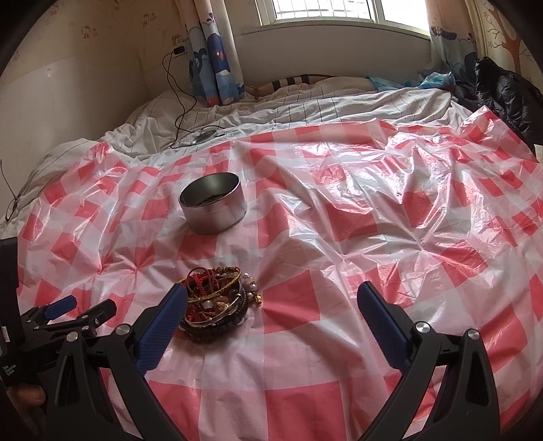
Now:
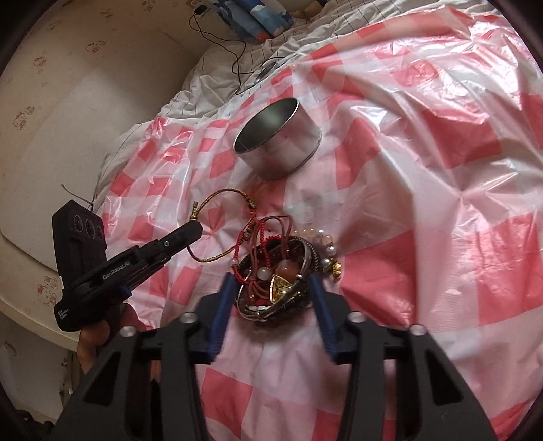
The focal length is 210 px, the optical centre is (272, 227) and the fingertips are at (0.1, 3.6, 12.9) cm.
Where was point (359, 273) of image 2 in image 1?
[274, 301]
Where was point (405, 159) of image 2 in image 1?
[308, 235]
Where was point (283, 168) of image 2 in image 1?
[216, 227]
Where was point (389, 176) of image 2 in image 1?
[297, 243]
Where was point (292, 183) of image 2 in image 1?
[222, 239]
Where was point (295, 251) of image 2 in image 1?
[227, 287]
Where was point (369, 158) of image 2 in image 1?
[285, 230]
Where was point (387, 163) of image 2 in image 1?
[297, 234]
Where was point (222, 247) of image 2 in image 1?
[154, 281]
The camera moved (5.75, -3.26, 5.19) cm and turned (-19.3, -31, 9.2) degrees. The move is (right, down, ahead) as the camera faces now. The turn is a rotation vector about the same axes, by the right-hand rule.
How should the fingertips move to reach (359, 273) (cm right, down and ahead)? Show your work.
Same point in image 1: (274, 301)
Lens distortion: small
Without the rotation = (274, 301) rotated by (19.3, 31, -9.2) degrees = (405, 221)
Shift in y = 221 - 273 = -52 px
Pixels from centre = 221 - 227 = -6 px
Depth = (focal length * move down - pixels from centre * move ahead) / shift = (210 * (-3.26) - (-6) * 5.19) / (-52) = (-684.6 - (-31.14)) / (-52) = -653.46 / (-52) = 12.6 cm
Right of the camera ≈ 5.7 cm
Down from the camera ≈ 3.0 cm
Offset = (right, down, depth) - fingertips = (5.7, 3.0, 12.6) - (0.1, 3.6, 12.9) = (5.6, -0.6, -0.3) cm
Between the fingers? no
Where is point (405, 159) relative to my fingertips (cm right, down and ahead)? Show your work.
Same point in image 1: (308, 235)
Lens distortion: too large to triangulate
Depth ≈ 11.2 cm
Right of the camera ≈ 8.7 cm
Down from the camera ≈ -4.5 cm
Offset = (right, down, depth) - fingertips = (8.7, -4.5, 11.2) - (0.1, 3.6, 12.9) = (8.6, -8.1, -1.7) cm
Between the fingers? no
